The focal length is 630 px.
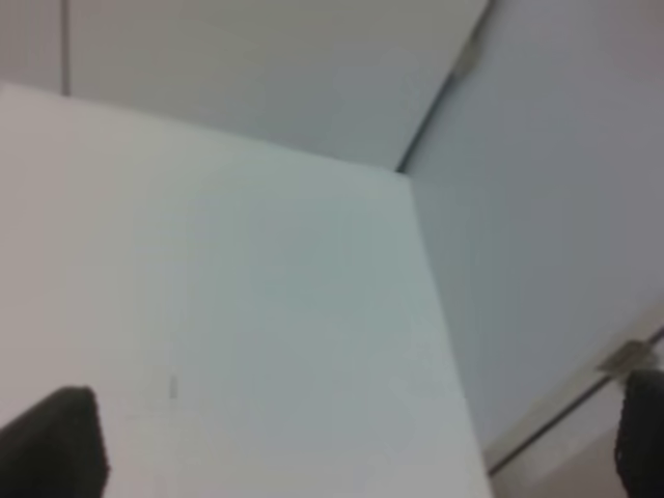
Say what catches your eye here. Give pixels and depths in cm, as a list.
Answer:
- grey wall (560, 208): 55.5 cm

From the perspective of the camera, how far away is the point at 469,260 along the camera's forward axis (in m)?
0.674

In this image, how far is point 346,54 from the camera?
2.309 ft

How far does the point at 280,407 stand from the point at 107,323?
16.9cm

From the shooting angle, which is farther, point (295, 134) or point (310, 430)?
point (295, 134)

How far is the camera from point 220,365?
571mm

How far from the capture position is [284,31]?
26.44 inches

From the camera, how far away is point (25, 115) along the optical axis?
678mm

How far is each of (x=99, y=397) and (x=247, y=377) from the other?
12.6cm

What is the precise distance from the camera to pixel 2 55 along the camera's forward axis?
661 millimetres

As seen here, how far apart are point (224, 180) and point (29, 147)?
20.2 cm

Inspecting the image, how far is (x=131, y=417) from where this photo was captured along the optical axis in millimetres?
512

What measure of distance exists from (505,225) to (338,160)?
279 millimetres

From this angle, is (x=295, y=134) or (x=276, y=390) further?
(x=295, y=134)

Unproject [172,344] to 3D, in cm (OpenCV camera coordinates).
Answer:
(-14.5, 8.5, 56.8)

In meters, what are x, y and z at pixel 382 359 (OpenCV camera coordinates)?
(0.049, 0.112, 0.643)

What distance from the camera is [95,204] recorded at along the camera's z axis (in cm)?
63.7

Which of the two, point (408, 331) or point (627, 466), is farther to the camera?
point (408, 331)
